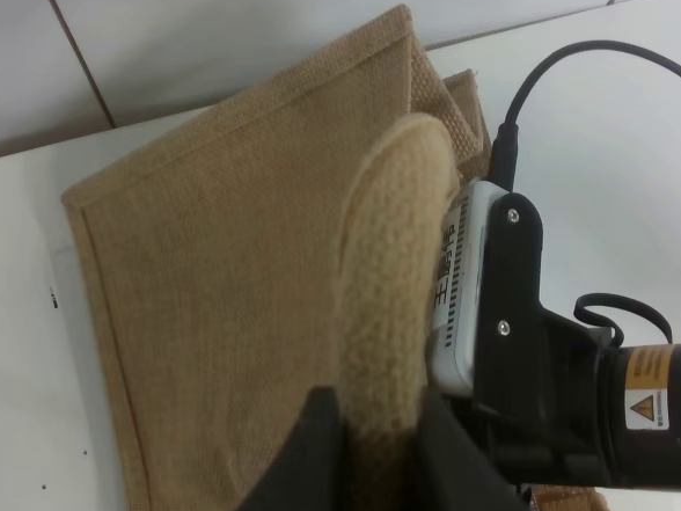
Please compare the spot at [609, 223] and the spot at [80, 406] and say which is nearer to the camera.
The spot at [80, 406].
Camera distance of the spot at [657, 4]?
54.1 cm.
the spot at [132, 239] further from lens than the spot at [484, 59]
Nope.
